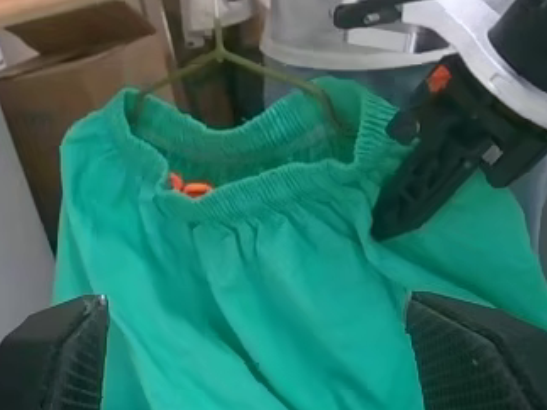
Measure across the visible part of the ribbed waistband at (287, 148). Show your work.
True size ≈ 15.0 cm
Endpoints: (125, 158), (392, 142)
Size in the image = √((392 − 125)² + (158 − 142)²) = 267 px
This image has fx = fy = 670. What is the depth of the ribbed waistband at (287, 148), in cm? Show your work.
Depth = focal length × true size ÷ size in the image = 670 × 15.0 ÷ 267 = 37.6 cm
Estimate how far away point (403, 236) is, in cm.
34.0
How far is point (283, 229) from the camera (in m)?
0.36
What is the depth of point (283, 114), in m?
0.39
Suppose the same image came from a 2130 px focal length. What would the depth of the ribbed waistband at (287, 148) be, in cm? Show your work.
Depth = focal length × true size ÷ size in the image = 2130 × 15.0 ÷ 267 = 119.7 cm
